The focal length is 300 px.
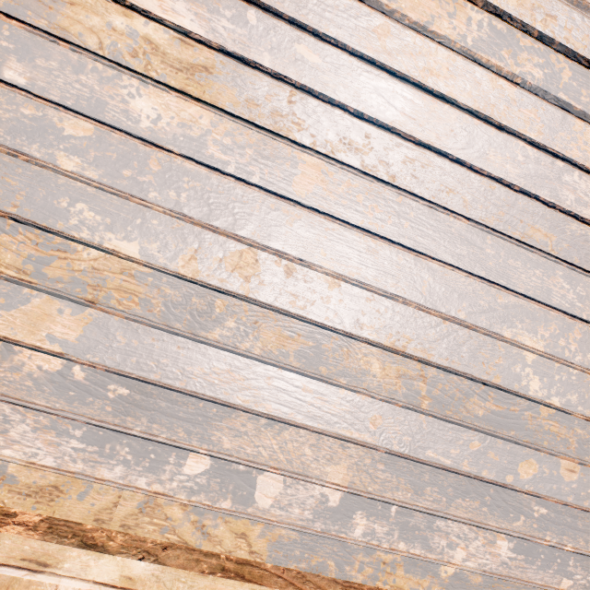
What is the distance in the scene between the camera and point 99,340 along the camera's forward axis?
3.65 ft

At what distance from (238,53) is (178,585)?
2009 millimetres

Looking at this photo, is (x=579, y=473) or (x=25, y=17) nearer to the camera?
(x=25, y=17)

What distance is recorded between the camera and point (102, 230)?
1.09 meters

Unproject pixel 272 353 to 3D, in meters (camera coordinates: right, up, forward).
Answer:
(-0.09, -0.24, 1.20)

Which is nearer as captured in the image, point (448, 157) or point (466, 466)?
point (448, 157)

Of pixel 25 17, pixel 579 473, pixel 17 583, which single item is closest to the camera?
pixel 25 17

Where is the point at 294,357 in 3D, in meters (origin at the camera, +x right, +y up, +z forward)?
(0.00, -0.26, 1.21)

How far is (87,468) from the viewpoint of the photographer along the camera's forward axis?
3.69 ft

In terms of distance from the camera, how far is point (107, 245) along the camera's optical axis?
42.9 inches

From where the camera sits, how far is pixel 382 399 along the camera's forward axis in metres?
1.28

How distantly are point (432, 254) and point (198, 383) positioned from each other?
1.11m

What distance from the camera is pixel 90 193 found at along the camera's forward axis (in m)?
1.09

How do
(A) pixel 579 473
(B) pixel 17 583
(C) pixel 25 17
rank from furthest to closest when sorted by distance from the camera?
1. (A) pixel 579 473
2. (B) pixel 17 583
3. (C) pixel 25 17

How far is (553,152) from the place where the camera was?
1.32 metres

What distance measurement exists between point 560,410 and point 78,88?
2.44 metres

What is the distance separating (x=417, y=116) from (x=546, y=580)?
7.42 ft

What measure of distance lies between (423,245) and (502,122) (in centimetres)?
64

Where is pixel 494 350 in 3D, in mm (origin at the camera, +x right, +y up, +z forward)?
(909, -254, 1344)

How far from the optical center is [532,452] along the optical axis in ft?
4.61

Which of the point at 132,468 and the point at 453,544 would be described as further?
the point at 453,544

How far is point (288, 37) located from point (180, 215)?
0.81 meters

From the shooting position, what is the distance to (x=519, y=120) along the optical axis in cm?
129
